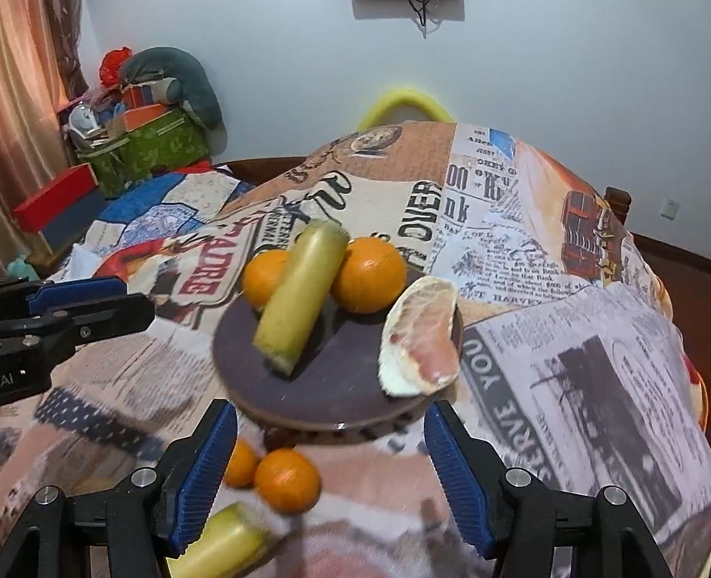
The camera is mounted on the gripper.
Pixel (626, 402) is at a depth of 0.216 metres.
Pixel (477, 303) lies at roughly 0.299 metres from the camera.
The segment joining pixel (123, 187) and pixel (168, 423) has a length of 1.592 metres.
